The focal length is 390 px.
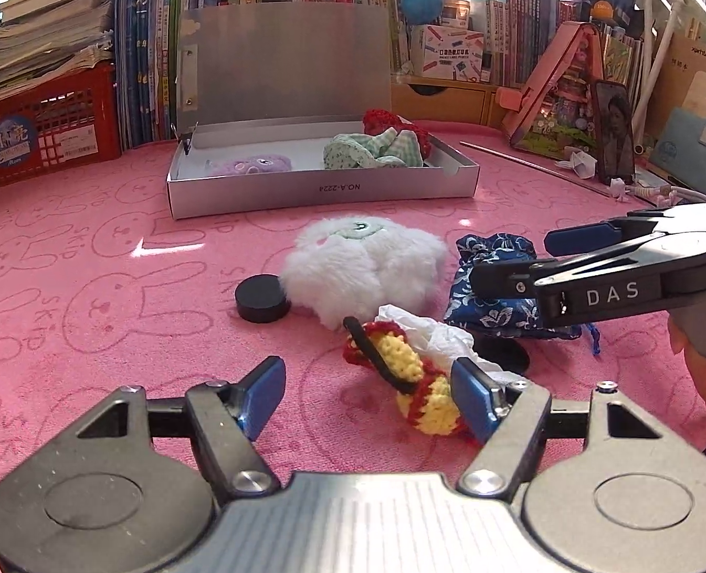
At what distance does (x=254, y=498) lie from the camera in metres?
0.058

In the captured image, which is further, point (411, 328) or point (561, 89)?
point (561, 89)

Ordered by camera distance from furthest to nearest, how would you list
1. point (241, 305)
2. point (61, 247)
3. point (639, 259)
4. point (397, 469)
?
point (61, 247)
point (241, 305)
point (397, 469)
point (639, 259)

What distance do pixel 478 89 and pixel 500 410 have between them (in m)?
0.668

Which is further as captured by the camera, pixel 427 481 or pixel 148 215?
pixel 148 215

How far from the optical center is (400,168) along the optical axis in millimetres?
344

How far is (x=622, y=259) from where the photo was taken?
12.9 centimetres

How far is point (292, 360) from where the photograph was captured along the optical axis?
19.9 cm

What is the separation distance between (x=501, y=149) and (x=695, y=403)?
1.628 feet

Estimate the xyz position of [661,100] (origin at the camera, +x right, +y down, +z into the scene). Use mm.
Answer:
(683, -411, 597)

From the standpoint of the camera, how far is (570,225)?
36.0cm

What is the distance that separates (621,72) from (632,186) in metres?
0.394

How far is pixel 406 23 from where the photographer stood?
57.1cm

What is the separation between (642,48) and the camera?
585 millimetres

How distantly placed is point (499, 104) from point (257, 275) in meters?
0.529

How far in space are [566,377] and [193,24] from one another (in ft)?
1.961

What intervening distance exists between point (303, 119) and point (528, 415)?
50.8 cm

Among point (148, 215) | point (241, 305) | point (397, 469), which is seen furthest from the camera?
point (148, 215)

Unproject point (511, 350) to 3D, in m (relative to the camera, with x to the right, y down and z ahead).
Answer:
(0.086, 0.036, 0.201)

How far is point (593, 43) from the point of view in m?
0.434

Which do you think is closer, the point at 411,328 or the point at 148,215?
the point at 411,328

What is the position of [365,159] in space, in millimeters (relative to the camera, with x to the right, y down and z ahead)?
(11, -117, 350)

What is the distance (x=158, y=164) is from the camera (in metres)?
0.438
